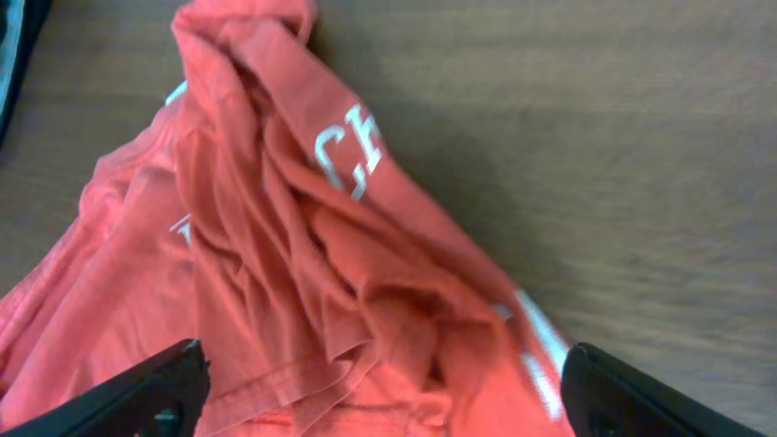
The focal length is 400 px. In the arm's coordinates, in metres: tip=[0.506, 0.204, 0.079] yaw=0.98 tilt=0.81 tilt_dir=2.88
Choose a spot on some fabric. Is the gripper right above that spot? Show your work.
Fabric: pixel (257, 242)
Going straight down, the gripper lands at: (436, 358)
Offset right in the picture ≈ -0.086 m
Offset up in the picture ≈ 0.053 m
Picture right, in the arm's axes = (cos(yaw), sin(yaw)) = (cos(0.98), sin(0.98)) = (0.557, 0.830)
Picture up, in the arm's axes = (-sin(yaw), cos(yaw)) = (-0.830, 0.557)
Move = offset right * picture right + offset up * picture up = -0.086 * (0.557, 0.830) + 0.053 * (-0.830, 0.557) = (-0.092, -0.042) m
Target = tip + move = (0.506, 0.204) + (-0.092, -0.042) = (0.414, 0.162) m
Distance to move = sqrt((-0.092)^2 + (-0.042)^2) = 0.101 m
Lined up (within 0.02 m)? 0.101 >= 0.02, so no
